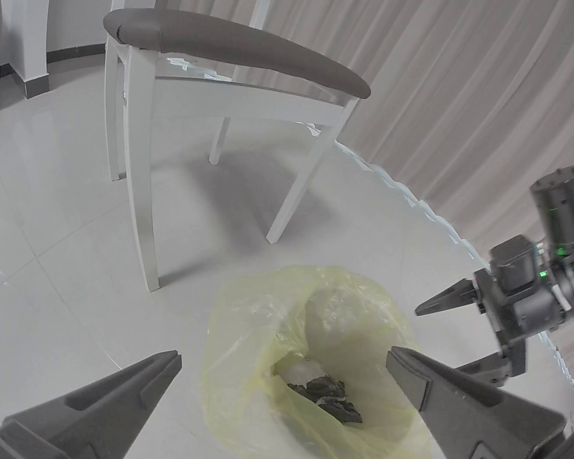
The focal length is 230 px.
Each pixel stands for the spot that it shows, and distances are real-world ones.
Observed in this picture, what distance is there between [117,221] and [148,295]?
0.215 metres

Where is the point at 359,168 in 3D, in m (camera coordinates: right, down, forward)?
(0.431, -0.366, 1.295)

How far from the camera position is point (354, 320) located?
315 millimetres

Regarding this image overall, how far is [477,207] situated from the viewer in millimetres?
1145

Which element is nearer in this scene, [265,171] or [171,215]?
[171,215]

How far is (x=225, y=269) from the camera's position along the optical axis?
0.511m

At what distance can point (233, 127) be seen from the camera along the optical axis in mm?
1011

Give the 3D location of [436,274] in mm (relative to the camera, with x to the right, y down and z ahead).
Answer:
(673, 194, 892)

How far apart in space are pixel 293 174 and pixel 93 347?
2.813ft

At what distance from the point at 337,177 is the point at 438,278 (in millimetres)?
664

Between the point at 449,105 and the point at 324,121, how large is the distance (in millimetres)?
1135

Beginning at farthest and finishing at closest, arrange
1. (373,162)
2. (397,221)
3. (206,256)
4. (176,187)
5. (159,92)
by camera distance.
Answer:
(373,162) → (397,221) → (176,187) → (206,256) → (159,92)

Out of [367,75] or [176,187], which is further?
[367,75]

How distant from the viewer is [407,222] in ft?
3.579

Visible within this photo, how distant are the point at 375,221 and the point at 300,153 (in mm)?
486

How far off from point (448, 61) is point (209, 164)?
1325 millimetres

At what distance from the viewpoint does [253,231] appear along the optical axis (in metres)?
0.626

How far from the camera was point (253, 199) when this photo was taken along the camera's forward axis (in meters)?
0.716

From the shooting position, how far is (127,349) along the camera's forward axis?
1.031 ft

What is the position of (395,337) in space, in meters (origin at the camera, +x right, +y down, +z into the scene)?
(0.158, 0.154, 0.288)

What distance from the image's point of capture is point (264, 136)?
3.497 feet

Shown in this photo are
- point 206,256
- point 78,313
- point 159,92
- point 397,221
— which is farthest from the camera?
point 397,221

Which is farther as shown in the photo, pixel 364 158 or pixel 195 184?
pixel 364 158
